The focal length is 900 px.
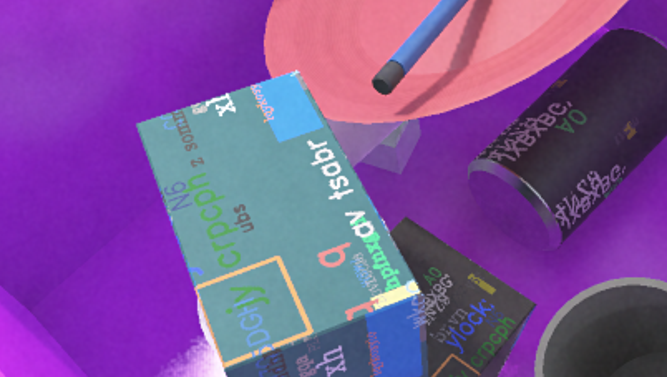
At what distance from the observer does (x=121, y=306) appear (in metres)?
0.54

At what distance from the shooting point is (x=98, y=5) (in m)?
0.46

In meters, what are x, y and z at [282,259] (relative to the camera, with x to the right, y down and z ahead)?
(-0.017, 0.023, 0.293)

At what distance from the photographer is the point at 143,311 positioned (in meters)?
0.53

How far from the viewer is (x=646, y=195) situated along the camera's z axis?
510 millimetres

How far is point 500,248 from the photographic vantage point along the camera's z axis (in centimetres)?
50.9

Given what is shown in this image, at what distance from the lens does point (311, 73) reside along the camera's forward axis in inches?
16.87

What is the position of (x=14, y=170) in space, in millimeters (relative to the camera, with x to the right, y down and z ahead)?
(-167, -9, 477)

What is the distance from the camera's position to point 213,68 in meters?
0.54

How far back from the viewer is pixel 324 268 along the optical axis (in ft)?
0.95

